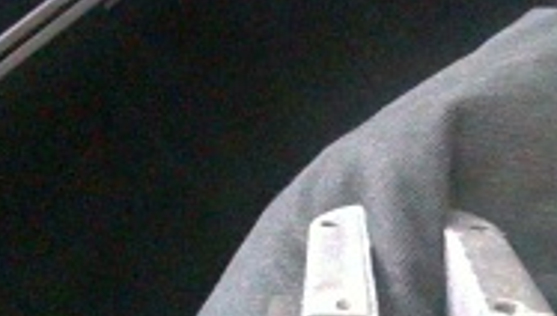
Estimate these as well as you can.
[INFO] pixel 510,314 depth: 2.9 inches
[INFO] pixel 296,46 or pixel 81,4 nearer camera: pixel 81,4
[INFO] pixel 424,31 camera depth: 43.7 inches
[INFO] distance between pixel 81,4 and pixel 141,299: 16.9 inches
